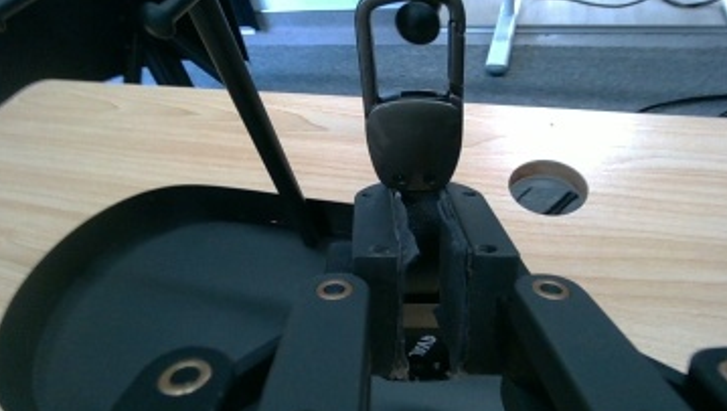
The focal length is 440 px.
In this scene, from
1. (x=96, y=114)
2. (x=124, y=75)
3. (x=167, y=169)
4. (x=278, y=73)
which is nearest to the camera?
(x=167, y=169)

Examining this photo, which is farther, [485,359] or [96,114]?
[96,114]

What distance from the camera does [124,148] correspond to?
39.0 cm

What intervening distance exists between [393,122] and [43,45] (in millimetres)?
1401

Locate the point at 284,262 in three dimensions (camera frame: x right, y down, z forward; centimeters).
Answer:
(-4.9, 3.5, 27.8)

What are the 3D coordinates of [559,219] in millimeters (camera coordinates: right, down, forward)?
(123, 9, 271)

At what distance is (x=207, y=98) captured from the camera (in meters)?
0.424

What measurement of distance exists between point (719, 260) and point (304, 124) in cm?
30.0

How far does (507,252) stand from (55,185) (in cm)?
40.5

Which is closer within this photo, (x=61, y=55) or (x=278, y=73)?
(x=61, y=55)

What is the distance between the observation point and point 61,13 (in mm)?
1172

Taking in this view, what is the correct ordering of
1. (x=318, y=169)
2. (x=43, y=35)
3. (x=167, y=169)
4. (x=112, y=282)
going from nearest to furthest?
(x=112, y=282), (x=318, y=169), (x=167, y=169), (x=43, y=35)

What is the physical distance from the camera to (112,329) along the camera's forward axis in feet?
0.877

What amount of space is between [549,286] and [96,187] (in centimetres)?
38.1

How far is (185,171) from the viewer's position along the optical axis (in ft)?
1.172

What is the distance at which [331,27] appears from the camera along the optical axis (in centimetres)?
182.3

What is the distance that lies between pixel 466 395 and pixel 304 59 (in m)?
1.645

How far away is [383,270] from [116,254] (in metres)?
0.283

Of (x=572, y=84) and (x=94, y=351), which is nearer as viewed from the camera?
(x=94, y=351)

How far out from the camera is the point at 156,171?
36.2cm

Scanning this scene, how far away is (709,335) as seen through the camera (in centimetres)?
21.2

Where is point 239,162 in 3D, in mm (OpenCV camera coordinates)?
(-98, -34, 355)

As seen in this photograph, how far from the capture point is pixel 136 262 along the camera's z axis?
0.298 meters
